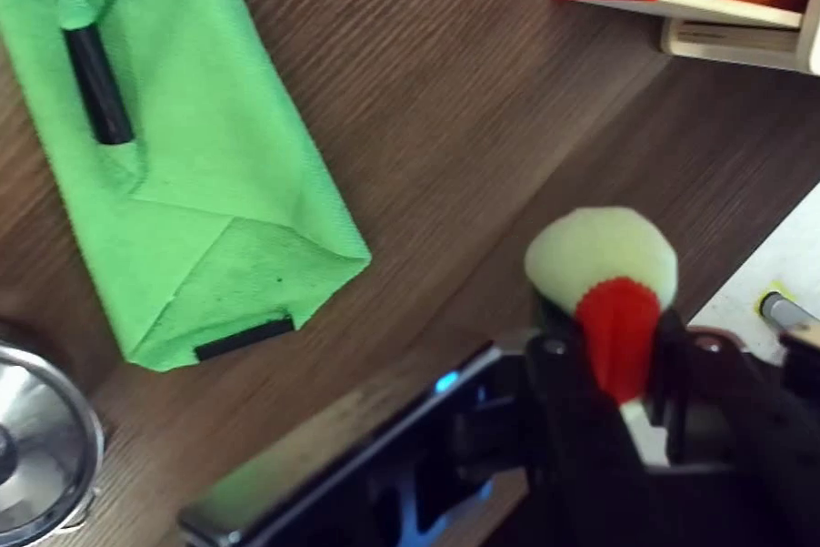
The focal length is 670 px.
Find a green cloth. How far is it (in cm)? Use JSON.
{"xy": [180, 164], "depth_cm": 29.2}
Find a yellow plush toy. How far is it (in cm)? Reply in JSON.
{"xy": [603, 251], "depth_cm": 15.6}
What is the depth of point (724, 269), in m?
0.438
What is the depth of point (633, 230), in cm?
16.2
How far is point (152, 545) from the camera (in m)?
0.369
